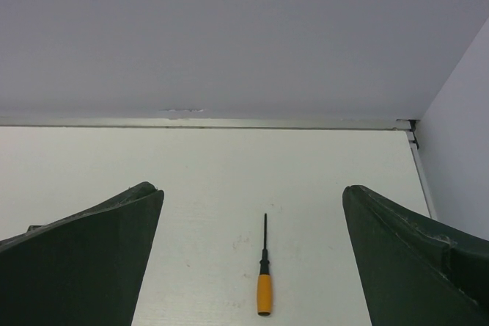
end effector to the screwdriver axial: 70 mm.
lateral correction for the screwdriver: Right.
